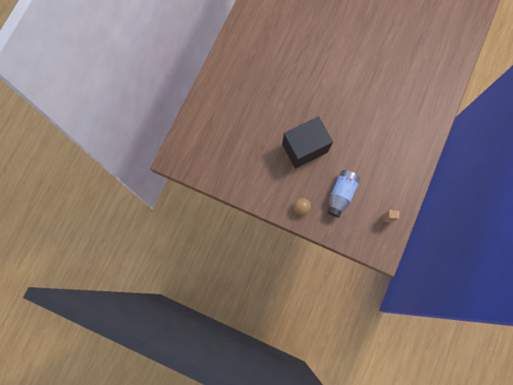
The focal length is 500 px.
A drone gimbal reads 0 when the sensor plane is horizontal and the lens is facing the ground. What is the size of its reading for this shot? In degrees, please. 12
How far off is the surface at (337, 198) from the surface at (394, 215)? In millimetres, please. 129
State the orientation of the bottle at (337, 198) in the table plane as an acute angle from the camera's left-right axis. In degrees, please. 65
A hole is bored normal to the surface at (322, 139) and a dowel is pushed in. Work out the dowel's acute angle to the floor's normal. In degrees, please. 0
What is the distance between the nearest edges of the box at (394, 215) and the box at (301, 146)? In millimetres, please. 193
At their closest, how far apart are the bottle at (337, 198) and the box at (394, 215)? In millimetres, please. 82
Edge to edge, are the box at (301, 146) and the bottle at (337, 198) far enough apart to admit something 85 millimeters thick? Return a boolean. False
